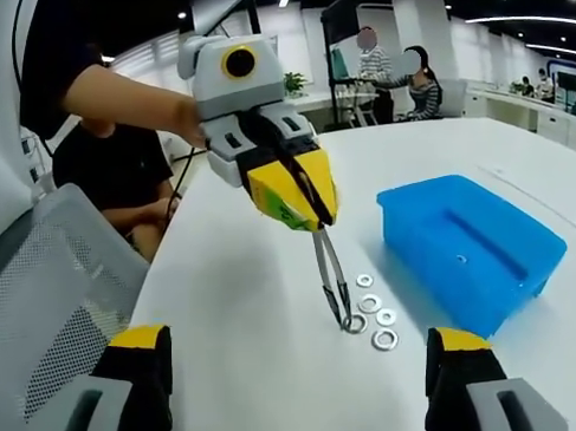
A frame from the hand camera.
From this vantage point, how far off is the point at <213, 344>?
178 mm
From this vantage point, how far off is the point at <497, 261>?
179 mm
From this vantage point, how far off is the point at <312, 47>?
3690 mm
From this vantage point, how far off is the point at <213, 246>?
307 mm
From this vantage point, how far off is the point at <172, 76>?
3635 mm
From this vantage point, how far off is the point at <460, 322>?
137 mm
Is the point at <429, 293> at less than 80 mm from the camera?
no
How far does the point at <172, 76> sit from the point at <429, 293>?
4851 mm
